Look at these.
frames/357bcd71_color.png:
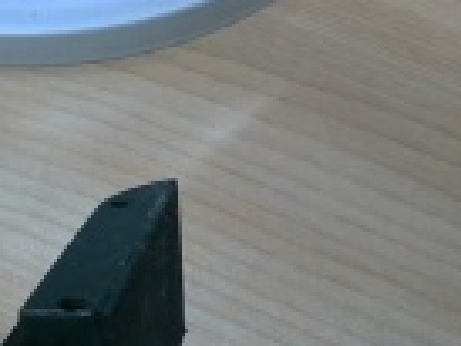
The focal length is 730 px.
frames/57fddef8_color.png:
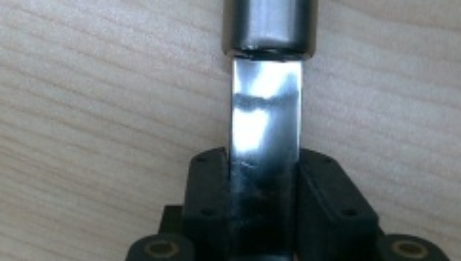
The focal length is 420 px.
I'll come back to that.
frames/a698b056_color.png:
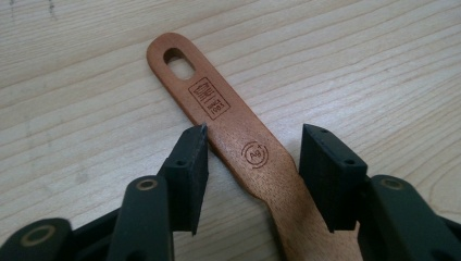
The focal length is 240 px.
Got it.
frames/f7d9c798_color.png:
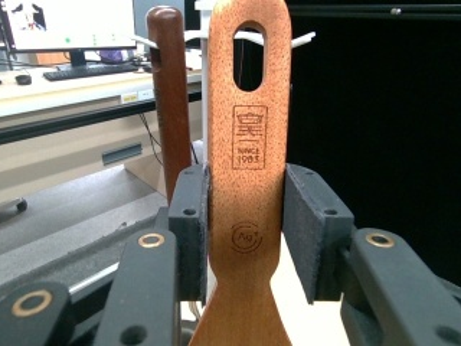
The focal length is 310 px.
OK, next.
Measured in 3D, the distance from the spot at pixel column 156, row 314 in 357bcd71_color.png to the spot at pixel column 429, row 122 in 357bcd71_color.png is 12.8 cm.
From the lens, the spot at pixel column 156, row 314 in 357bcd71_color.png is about 9.0 cm away.
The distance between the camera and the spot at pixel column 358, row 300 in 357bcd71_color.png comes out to 16.8 cm.
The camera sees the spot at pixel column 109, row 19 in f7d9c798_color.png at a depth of 155.0 cm.
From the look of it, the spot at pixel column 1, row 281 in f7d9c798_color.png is 125.9 cm from the camera.
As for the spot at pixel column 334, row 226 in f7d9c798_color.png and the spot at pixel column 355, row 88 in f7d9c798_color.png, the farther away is the spot at pixel column 355, row 88 in f7d9c798_color.png.
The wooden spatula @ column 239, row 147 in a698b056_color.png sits 10.5 cm from the camera.
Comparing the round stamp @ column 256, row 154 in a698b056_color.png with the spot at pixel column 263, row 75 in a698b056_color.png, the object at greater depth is the spot at pixel column 263, row 75 in a698b056_color.png.
